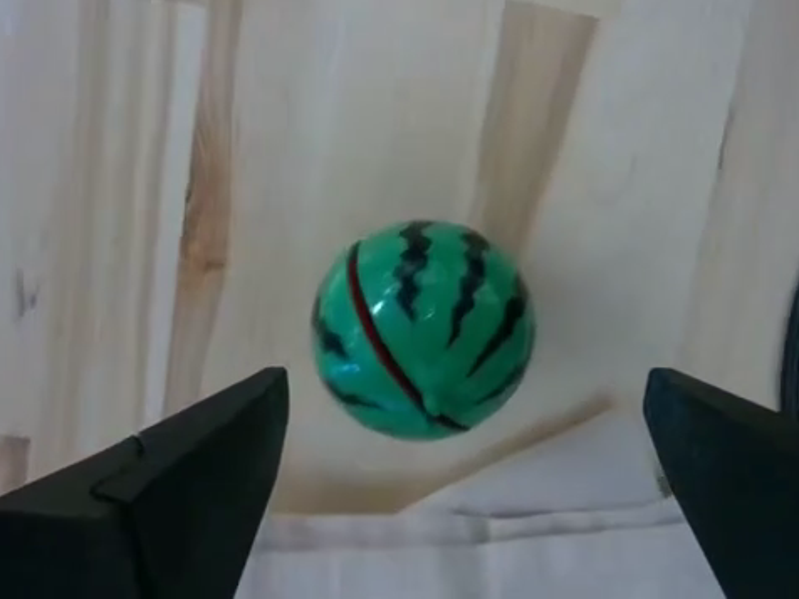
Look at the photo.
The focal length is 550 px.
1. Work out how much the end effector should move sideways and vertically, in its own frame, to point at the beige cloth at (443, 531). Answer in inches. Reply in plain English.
To line the gripper up with the beige cloth at (443, 531) in its own frame, it should move 0.2 inches left and 3.6 inches down.
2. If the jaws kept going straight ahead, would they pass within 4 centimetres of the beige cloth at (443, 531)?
Nope
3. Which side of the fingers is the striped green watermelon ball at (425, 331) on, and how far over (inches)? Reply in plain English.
With respect to the gripper tips, the lateral displacement of the striped green watermelon ball at (425, 331) is 0.5 inches left.
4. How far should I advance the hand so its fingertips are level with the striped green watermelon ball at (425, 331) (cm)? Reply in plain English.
The striped green watermelon ball at (425, 331) lies ahead of the gripper tips, along the gripper axis, by 2.1 centimetres.
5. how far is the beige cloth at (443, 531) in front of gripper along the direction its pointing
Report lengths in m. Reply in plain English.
The forward offset of the beige cloth at (443, 531) from the gripper's fingertips along the gripper's pointing direction is 0.063 metres.
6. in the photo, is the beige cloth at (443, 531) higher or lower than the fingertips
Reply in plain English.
The beige cloth at (443, 531) is lower in the photo.
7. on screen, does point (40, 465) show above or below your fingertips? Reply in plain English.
In the image, point (40, 465) is below the fingertips.
